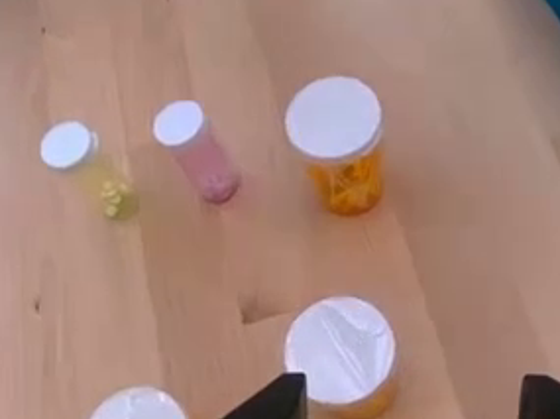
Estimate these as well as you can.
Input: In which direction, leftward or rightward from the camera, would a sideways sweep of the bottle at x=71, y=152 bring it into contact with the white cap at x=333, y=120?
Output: Rightward
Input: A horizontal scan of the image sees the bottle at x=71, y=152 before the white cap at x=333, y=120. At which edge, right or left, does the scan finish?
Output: Right
